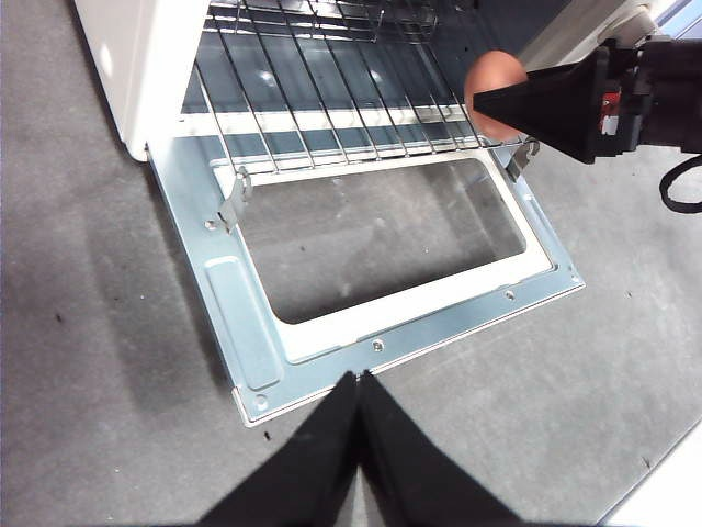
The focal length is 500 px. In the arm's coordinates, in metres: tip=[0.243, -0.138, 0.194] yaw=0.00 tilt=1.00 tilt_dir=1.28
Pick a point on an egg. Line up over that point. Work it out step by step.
Egg: pixel (496, 70)
Going straight down, the gripper lands at: (220, 493)
Offset right in the image ≈ 0.123 m
Offset up in the image ≈ 0.256 m
Image right, in the arm's axes = (cos(yaw), sin(yaw)) = (cos(0.00), sin(0.00)) = (1.000, 0.000)
Image up, in the arm's axes = (-sin(yaw), cos(yaw)) = (0.000, 1.000)
Move = offset right · image right + offset up · image up = 0.123 · (1.000, 0.000) + 0.256 · (0.000, 1.000) = (0.123, 0.256) m
New position = tip + move = (0.243, -0.138) + (0.123, 0.256) = (0.366, 0.118) m
Length of the move = √(0.123² + 0.256²) = 0.284 m
Lined up already (within 0.02 m)? 0.284 ≥ 0.02, so no
